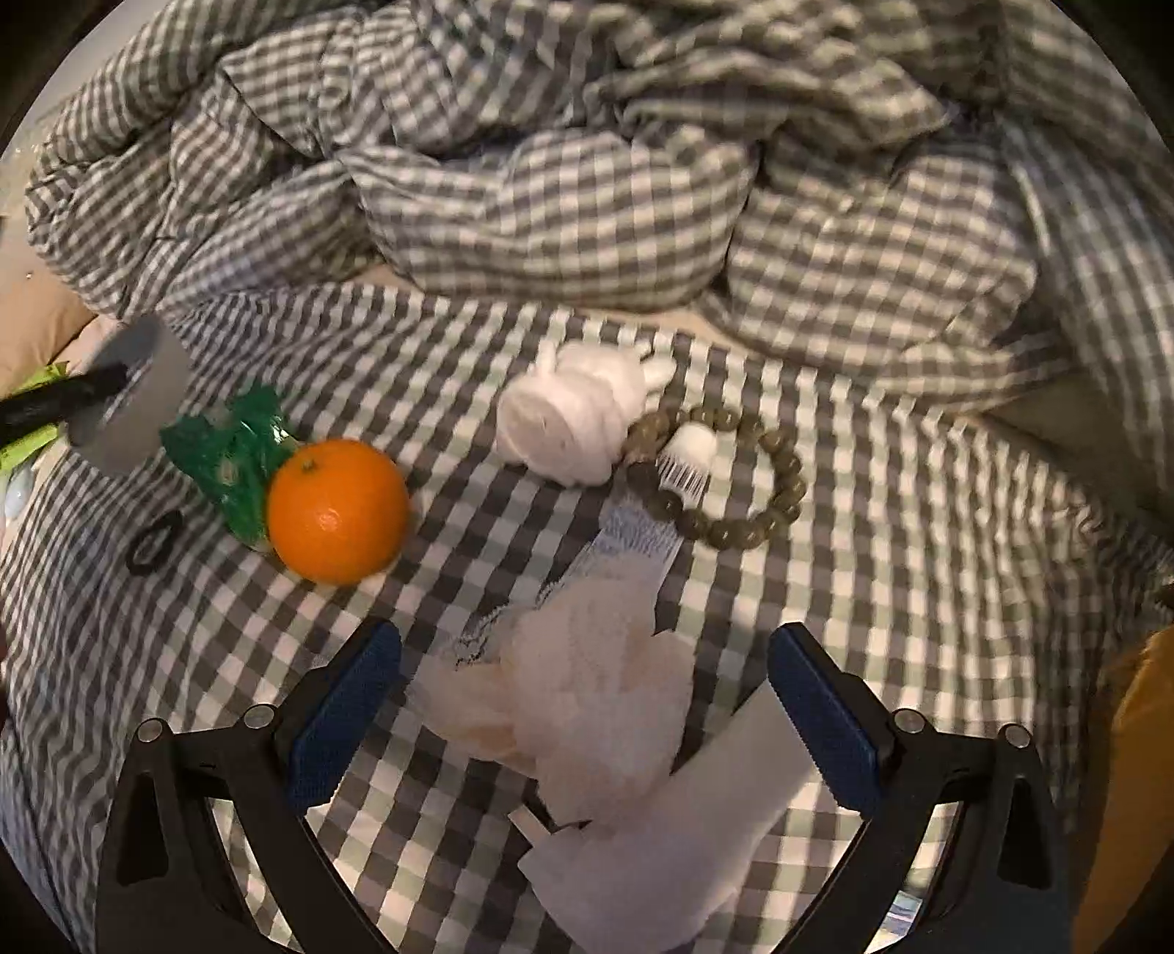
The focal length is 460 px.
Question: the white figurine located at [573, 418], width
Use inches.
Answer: Approx. 1.8 inches.

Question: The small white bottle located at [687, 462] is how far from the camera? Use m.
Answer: Approx. 0.173 metres.

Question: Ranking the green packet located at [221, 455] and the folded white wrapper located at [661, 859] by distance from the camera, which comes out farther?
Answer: The green packet.

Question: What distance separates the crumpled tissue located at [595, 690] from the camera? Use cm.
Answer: Approx. 10.4 centimetres.

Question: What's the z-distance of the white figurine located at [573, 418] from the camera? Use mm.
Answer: Approx. 155 millimetres.

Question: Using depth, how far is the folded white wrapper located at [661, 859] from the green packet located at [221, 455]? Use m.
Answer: Approx. 0.218 metres.

